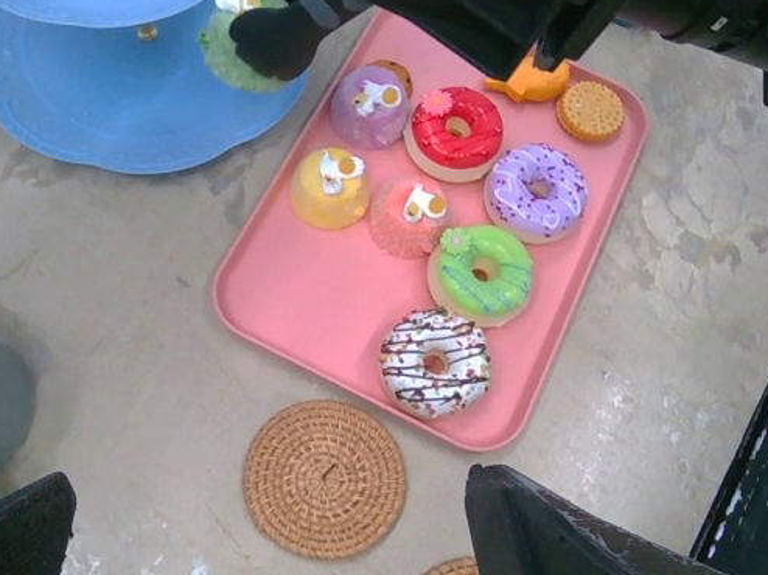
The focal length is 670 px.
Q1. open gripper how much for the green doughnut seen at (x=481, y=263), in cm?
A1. about 6.5 cm

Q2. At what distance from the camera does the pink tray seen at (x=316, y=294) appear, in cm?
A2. about 44.7 cm

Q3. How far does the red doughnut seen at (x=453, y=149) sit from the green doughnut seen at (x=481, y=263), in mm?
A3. about 81 mm

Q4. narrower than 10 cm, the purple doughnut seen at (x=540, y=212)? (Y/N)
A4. Y

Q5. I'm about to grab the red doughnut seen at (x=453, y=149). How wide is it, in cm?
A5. about 6.3 cm

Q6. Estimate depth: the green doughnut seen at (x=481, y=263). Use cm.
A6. about 43.8 cm

